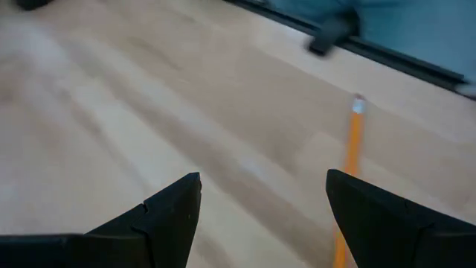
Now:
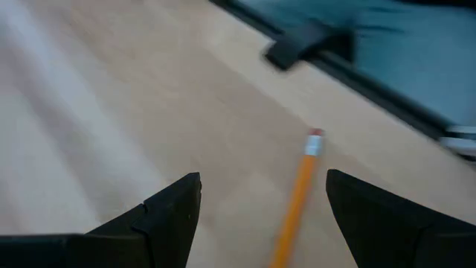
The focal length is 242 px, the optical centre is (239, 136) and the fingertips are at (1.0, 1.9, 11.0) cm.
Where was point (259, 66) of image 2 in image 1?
[304, 55]
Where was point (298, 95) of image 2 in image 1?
[338, 72]
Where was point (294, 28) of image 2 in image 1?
[326, 24]
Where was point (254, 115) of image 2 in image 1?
[308, 91]
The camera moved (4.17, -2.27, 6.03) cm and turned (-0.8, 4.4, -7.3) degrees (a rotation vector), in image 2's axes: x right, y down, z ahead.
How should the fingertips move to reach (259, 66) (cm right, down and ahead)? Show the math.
In image 1: (304, 55)
Lens distortion: small
With the camera's turn undone = (304, 55) rotated by (0.8, -4.4, 7.3) degrees = (294, 60)
Parallax in x = 294 - 259 = 35 px
Pixels from centre = 294 - 239 = 55 px
Depth = (focal length * move right - pixels from centre * move ahead) / parallax = (242 * 4.17 - 55 * 6.03) / 35 = (1009.14 - 331.65) / 35 = 677.49 / 35 = 19.4 cm
Right of the camera = (x - centre x) * depth / focal length = (259 - 239) * 19.4 / 242 = 1.6 cm
Down from the camera = (y - centre y) * depth / focal length = (66 - 136) * 19.4 / 242 = -5.6 cm
From the fingertips = (right, down, depth) - fingertips = (1.6, -5.6, 19.4) - (1.0, 1.9, 11.0) = (0.6, -7.5, 8.4) cm
Would closing now pinch that exact spot? no
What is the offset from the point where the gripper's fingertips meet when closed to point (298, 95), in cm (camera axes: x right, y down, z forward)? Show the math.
In image 1: (338, 72)
Lens distortion: small
With the camera's turn undone = (338, 72) rotated by (0.8, -4.4, 7.3) degrees = (325, 82)
Parallax in x = 325 - 298 = 27 px
Pixels from centre = 325 - 239 = 86 px
Depth = (focal length * move right - pixels from centre * move ahead) / parallax = (242 * 4.17 - 86 * 6.03) / 27 = (1009.14 - 518.58) / 27 = 490.56 / 27 = 18.2 cm
Right of the camera = (x - centre x) * depth / focal length = (298 - 239) * 18.2 / 242 = 4.4 cm
Down from the camera = (y - centre y) * depth / focal length = (95 - 136) * 18.2 / 242 = -3.1 cm
From the fingertips = (right, down, depth) - fingertips = (4.4, -3.1, 18.2) - (1.0, 1.9, 11.0) = (3.4, -5.0, 7.2) cm
Would closing now pinch that exact spot? no
